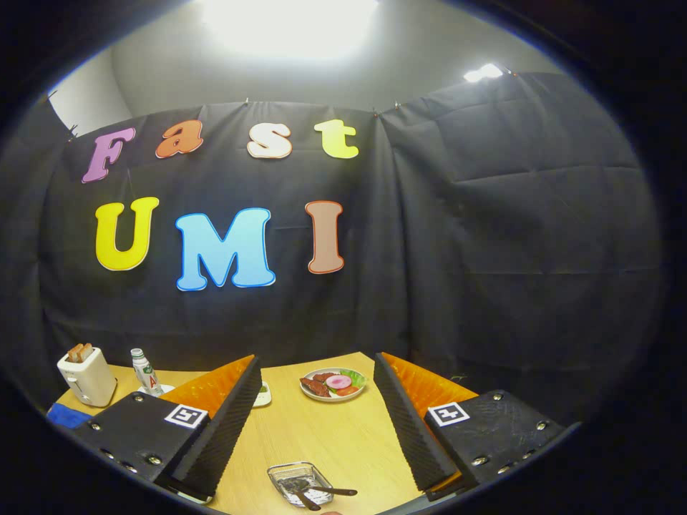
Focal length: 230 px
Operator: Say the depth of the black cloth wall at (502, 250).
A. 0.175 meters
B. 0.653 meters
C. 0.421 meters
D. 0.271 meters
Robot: B
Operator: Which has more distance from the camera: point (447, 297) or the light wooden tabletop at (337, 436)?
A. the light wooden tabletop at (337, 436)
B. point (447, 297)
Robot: B
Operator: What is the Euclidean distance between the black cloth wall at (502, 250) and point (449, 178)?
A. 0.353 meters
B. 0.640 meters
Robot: A
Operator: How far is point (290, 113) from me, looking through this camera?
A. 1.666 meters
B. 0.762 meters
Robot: B
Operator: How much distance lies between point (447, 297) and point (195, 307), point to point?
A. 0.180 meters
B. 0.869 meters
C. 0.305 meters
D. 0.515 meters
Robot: B
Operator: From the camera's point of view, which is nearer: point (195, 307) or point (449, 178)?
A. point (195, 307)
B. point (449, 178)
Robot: A
